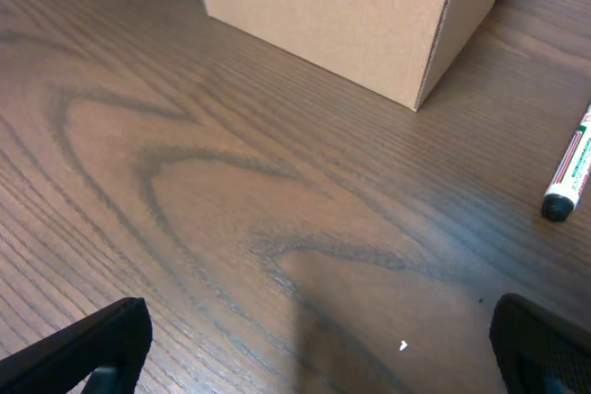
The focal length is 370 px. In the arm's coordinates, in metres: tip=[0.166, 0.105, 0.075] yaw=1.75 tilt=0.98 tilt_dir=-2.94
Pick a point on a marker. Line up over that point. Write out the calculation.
Marker: pixel (561, 202)
Going straight down, the gripper lands at: (322, 362)
Offset right in the image ≈ 0.127 m
Offset up in the image ≈ 0.075 m
Image right, in the arm's axes = (cos(yaw), sin(yaw)) = (cos(1.75), sin(1.75)) = (-0.178, 0.984)
Image up, in the arm's axes = (-sin(yaw), cos(yaw)) = (-0.984, -0.178)
Move = offset right × image right + offset up × image up = 0.127 × (-0.178, 0.984) + 0.075 × (-0.984, -0.178) = (-0.096, 0.112) m
Target = tip + move = (0.166, 0.105) + (-0.096, 0.112) = (0.070, 0.217) m
Distance to move = √((-0.096)² + 0.112²) = 0.148 m
Already lined up (within 0.02 m)? 0.148 ≥ 0.02, so no
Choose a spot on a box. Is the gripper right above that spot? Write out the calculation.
Box: pixel (383, 35)
Going straight down, the gripper lands at: (322, 362)
Offset right in the image ≈ 0.037 m
Offset up in the image ≈ 0.165 m
Image right, in the arm's axes = (cos(yaw), sin(yaw)) = (cos(1.75), sin(1.75)) = (-0.178, 0.984)
Image up, in the arm's axes = (-sin(yaw), cos(yaw)) = (-0.984, -0.178)
Move = offset right × image right + offset up × image up = 0.037 × (-0.178, 0.984) + 0.165 × (-0.984, -0.178) = (-0.169, 0.007) m
Target = tip + move = (0.166, 0.105) + (-0.169, 0.007) = (-0.003, 0.112) m
Distance to move = √((-0.169)² + 0.007²) = 0.169 m
Lined up (within 0.02 m)? 0.169 ≥ 0.02, so no
